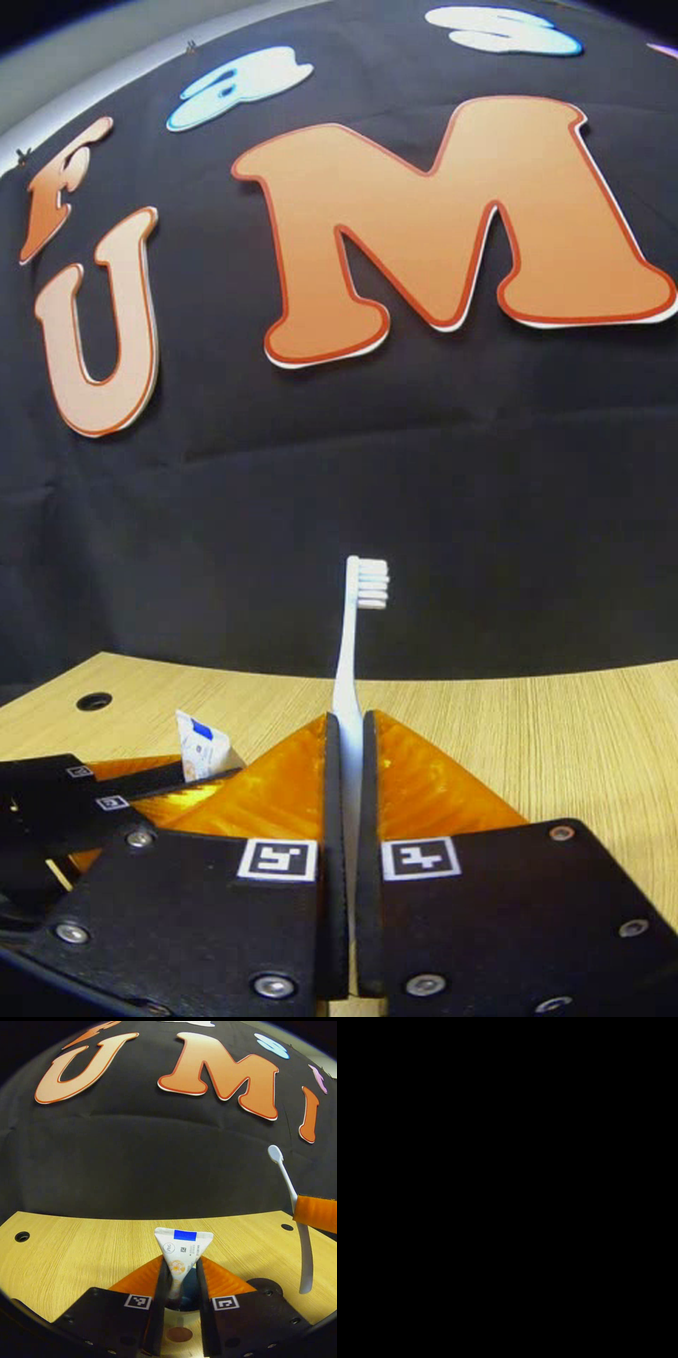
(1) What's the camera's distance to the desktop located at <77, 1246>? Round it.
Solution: 12 inches.
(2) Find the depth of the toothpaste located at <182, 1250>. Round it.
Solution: 5 inches.
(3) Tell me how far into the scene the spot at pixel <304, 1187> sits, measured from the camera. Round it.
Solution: 21 inches.
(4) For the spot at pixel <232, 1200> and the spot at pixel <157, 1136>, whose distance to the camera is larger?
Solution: The spot at pixel <232, 1200>.
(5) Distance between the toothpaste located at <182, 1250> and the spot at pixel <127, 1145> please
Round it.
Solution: 13 inches.
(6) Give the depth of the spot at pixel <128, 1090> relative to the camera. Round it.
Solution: 11 inches.
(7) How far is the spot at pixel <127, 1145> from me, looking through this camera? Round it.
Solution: 14 inches.
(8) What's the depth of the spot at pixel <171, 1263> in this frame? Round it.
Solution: 4 inches.
